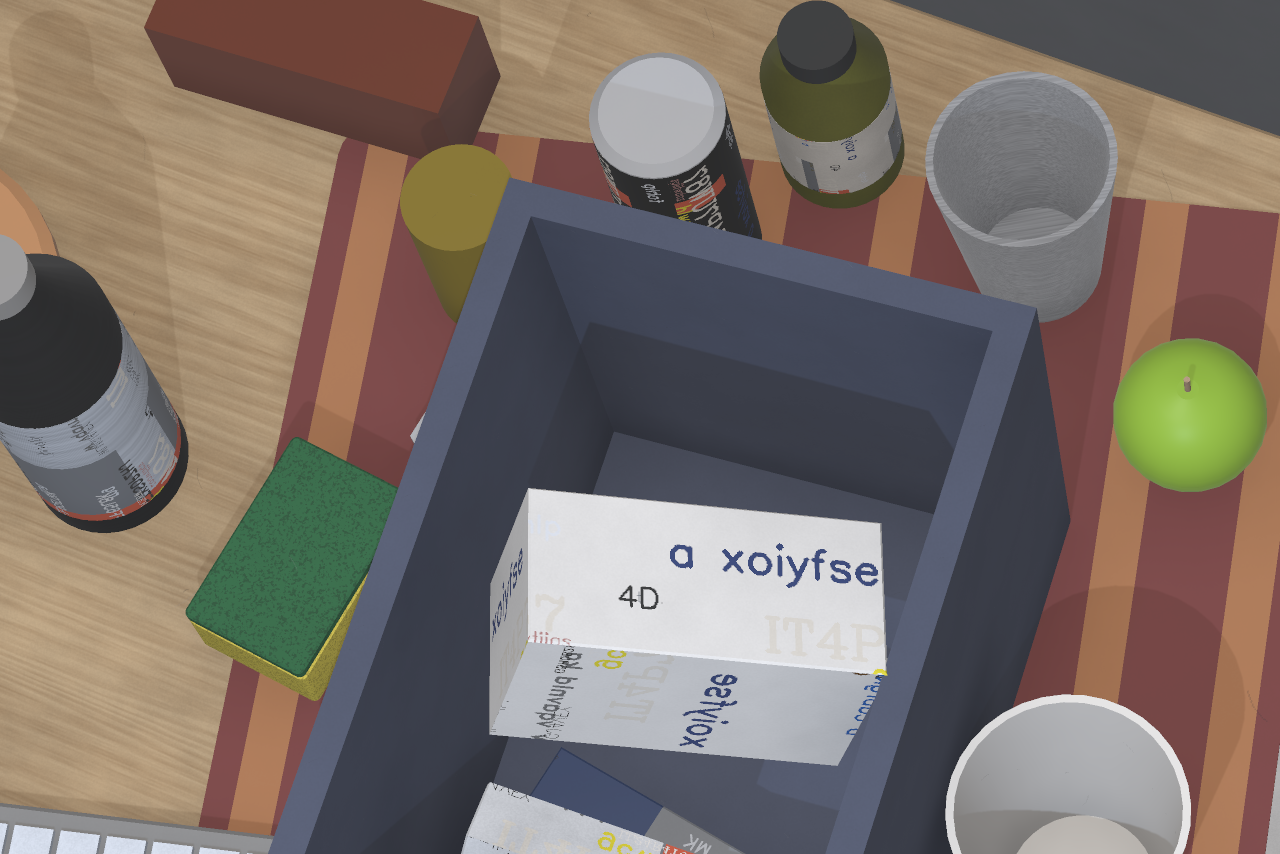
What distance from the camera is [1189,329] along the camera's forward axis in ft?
6.567

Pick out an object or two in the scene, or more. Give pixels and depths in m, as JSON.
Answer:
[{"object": "box", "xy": [686, 627], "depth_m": 1.725}, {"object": "cup", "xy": [1026, 187], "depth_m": 2.011}]

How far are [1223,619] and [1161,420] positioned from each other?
8.5 cm

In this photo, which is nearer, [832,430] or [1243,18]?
[832,430]

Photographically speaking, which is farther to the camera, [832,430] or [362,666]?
[832,430]

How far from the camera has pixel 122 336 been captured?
76.20 inches

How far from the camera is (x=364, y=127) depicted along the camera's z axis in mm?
2064

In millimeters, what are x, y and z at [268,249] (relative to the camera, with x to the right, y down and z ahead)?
(-154, -73, 2071)

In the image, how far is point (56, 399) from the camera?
6.255 ft

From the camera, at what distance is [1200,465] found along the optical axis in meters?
1.936

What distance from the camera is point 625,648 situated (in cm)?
171.6

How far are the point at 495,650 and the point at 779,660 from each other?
0.110 metres

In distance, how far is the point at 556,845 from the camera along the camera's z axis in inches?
71.19

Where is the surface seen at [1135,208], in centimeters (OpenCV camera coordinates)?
(20.0, -8.8, 202.4)

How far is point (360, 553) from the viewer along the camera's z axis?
1975 millimetres

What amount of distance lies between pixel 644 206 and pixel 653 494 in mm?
128

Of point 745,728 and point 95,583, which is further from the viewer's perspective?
point 95,583

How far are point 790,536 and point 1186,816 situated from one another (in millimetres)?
192
